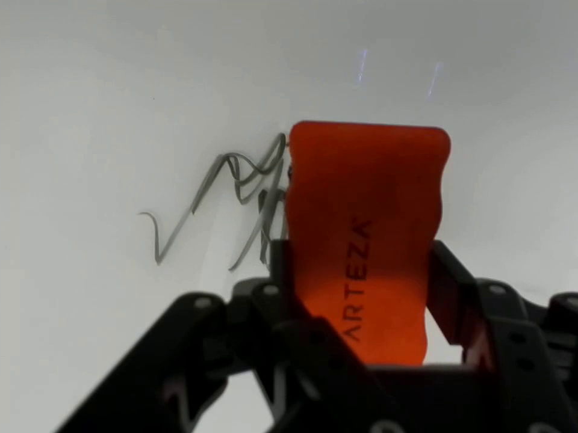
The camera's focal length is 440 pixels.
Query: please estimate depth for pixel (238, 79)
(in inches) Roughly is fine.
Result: About 12 inches.
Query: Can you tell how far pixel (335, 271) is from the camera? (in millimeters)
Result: The depth is 149 millimeters.
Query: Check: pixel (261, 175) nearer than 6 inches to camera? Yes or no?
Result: No
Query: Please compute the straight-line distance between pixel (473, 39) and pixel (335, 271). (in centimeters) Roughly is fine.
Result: Roughly 23 centimeters in a straight line.
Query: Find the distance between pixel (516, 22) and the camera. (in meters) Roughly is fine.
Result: About 0.30 meters from the camera.
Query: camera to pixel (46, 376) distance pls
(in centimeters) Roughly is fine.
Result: It's about 31 centimeters away.
